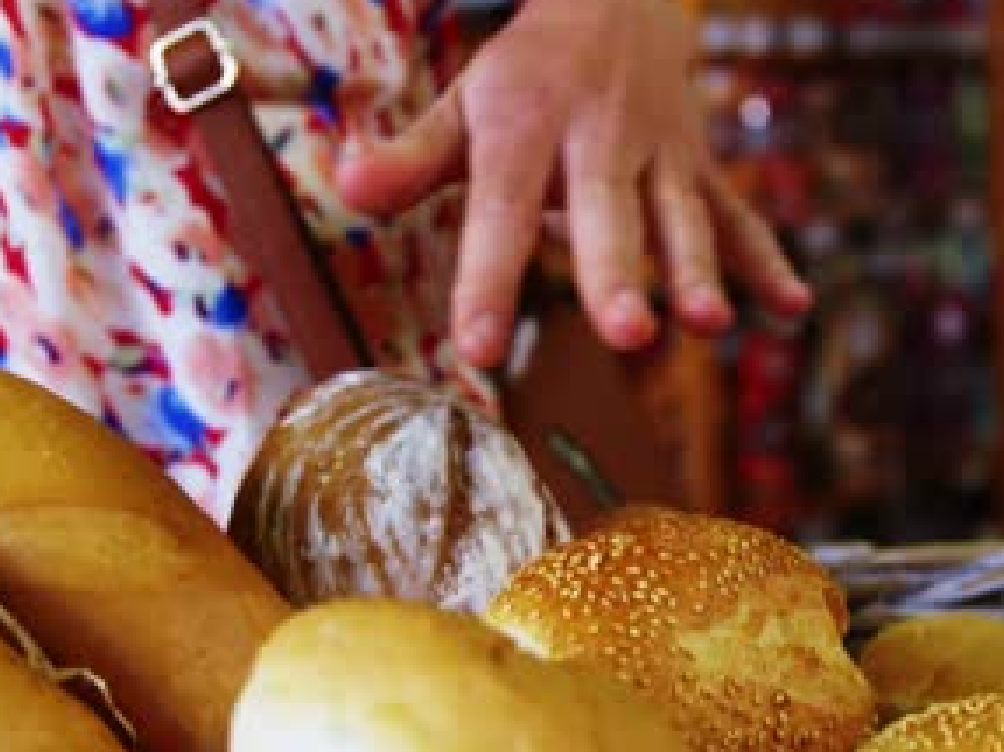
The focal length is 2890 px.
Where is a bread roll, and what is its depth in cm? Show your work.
Pixel: (393, 498)
Edge pixels: (243, 484), (564, 519)
Apparent size = sqrt((564 - 243)^2 + (519 - 484)^2) = 323 px
True size ≈ 10.5 cm
Distance from the camera = focal length * true size / apparent size = 2890 * 10.5 / 323 = 93.9 cm
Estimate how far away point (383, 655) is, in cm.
71.7
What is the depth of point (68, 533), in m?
0.818
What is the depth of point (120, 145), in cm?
127.5
